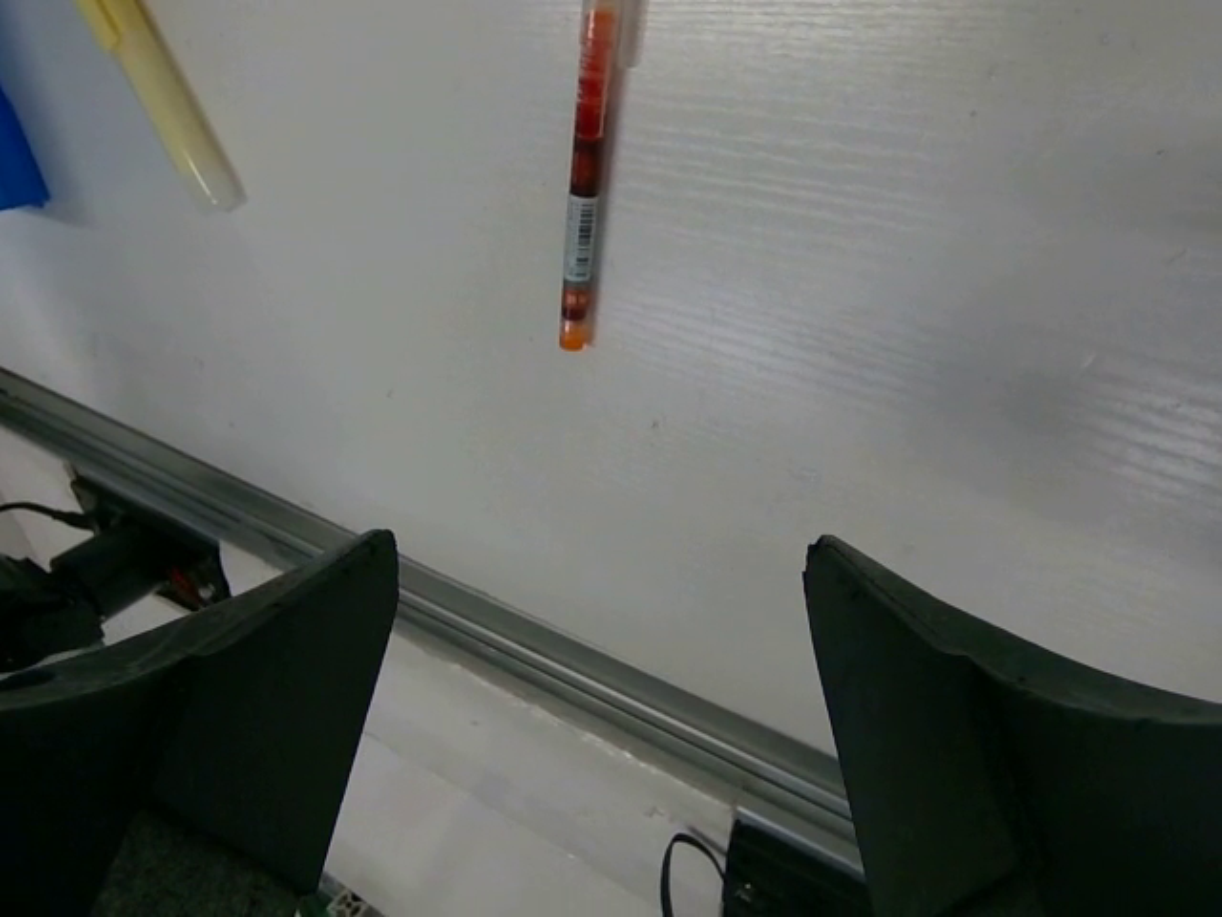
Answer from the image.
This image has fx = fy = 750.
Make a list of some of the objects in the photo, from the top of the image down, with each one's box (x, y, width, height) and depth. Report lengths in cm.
- yellow marker: [76, 0, 168, 210]; 31.6 cm
- red pen: [559, 0, 67, 352]; 24.4 cm

